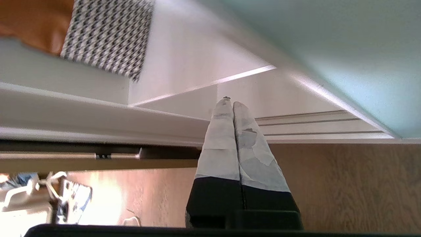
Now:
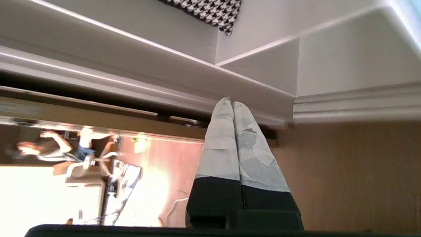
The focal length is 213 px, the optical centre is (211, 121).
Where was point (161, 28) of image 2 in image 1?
[68, 81]
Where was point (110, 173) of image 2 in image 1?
[59, 195]
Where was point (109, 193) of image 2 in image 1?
[58, 217]
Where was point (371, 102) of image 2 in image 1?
[267, 128]
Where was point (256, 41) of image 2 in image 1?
[154, 91]
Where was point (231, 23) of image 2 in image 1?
[137, 71]
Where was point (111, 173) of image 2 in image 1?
[60, 195]
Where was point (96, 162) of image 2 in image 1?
[42, 184]
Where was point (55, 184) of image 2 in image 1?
out of view
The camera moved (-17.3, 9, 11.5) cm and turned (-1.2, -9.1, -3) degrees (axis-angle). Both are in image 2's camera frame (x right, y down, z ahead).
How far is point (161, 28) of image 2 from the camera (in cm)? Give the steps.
In image 1: (68, 81)
Lens distortion: small
With the camera's turn undone = (68, 81) rotated by (1.2, 9.1, 3) degrees = (114, 74)
Parallax in x = 114 − 161 = -47 px
Pixels from centre = 114 − 211 = -97 px
Depth = (focal length × move right − pixels from centre × move ahead) ÷ parallax = (213 × (-17.3) − (-97) × 11.5) ÷ (-47) = (-3684.9 − (-1115.5)) ÷ (-47) = -2569.4 ÷ (-47) = 54.7 cm
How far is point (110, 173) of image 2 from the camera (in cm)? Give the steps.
In image 1: (59, 195)
Lens distortion: small
With the camera's turn undone = (59, 195) rotated by (1.2, 9.1, 3) degrees = (103, 177)
Parallax in x = 103 − 110 = -7 px, too small to triangulate
Depth by eye ≈ 314.1 cm
